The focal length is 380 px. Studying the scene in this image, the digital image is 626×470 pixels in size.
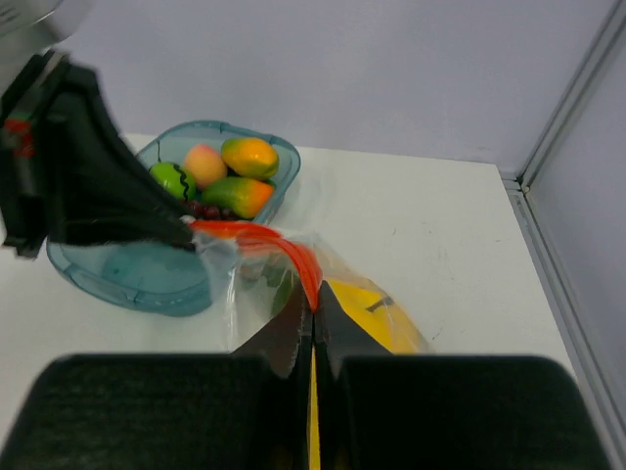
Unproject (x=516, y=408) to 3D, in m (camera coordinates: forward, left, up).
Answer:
(0.031, -0.017, -0.014)

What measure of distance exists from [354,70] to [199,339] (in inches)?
19.85

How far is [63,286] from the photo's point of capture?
534mm

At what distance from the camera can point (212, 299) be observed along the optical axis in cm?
50.4

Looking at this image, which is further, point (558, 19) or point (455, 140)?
point (455, 140)

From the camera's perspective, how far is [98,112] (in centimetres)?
20.9

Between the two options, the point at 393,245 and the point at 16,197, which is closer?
the point at 16,197

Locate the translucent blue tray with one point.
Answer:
[127,278]

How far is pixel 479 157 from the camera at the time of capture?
0.77 meters

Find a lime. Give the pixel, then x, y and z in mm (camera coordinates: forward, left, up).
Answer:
(174, 178), at (584, 217, 93)

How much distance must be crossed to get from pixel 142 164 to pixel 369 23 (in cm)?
50.4

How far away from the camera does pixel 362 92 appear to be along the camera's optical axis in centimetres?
69.1

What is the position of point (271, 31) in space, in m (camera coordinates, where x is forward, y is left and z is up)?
(0.626, 0.075, 0.341)

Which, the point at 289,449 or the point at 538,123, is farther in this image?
the point at 538,123

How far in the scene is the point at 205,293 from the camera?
1.468 feet

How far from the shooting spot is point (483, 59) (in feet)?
2.07

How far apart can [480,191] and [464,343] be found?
0.33 metres

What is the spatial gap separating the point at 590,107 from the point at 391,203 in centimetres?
35.7

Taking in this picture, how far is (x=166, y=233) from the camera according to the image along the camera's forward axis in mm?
265
